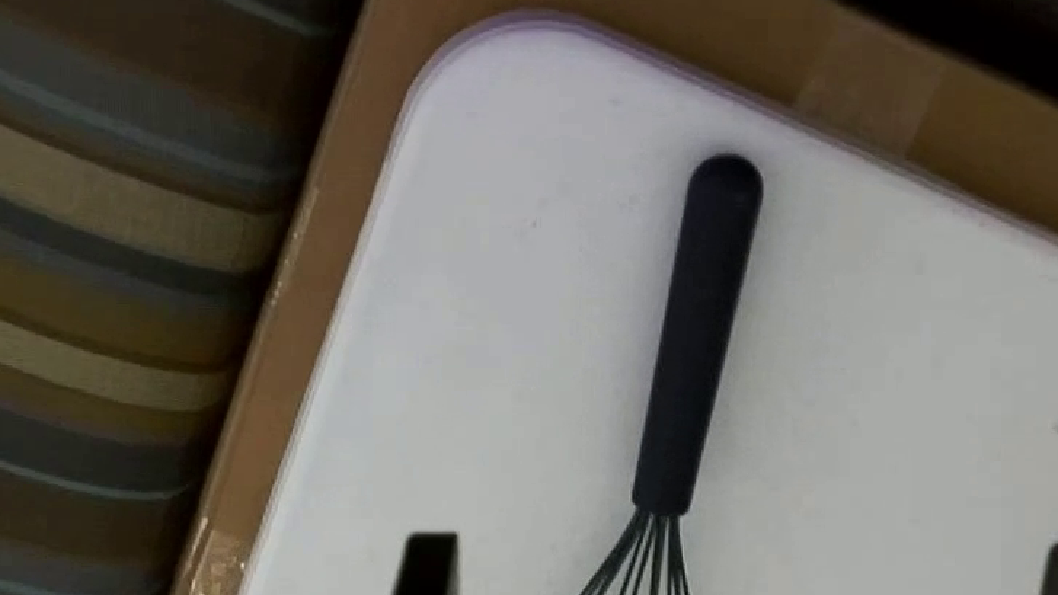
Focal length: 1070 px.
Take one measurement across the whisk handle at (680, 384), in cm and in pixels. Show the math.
Real span ≈ 13.0 cm
Edges: (652, 511), (733, 154)
Span in the image = sqrt((733 - 652)^2 + (511 - 154)^2) = 366 px
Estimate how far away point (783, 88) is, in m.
0.368
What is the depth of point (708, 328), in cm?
36.4
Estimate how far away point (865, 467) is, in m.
0.411
